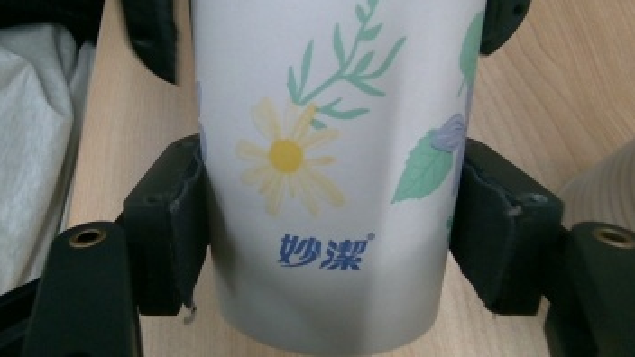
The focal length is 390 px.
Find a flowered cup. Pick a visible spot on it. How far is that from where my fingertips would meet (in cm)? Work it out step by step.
Where the fingertips would meet: at (322, 163), depth ≈ 11.2 cm
Flowered cup: at (338, 8), depth ≈ 5.6 cm
Ahead = object depth − fingertip depth = 5.6 − 11.2 = -5.6 cm
Right of the fingertips ≈ -0.2 cm
Down from the fingertips ≈ -2.5 cm
Total distance = √(ahead² + right² + down²) = √((-5.6)² + (-0.2)² + (-2.5)²) = 6.1 cm
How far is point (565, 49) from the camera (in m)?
0.207
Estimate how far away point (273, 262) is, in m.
0.072
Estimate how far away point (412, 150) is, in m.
0.065
